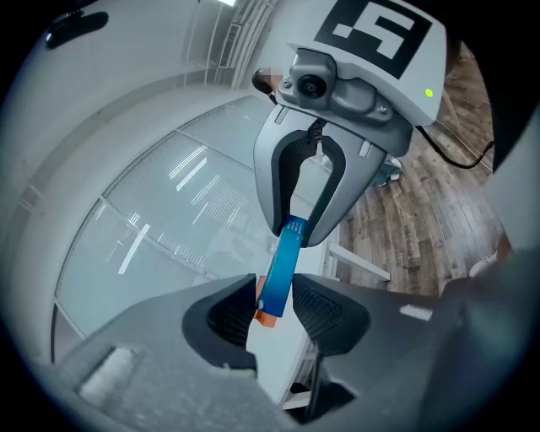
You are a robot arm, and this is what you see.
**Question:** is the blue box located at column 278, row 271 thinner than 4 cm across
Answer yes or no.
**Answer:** yes

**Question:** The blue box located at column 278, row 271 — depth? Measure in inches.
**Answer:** 3.8 in

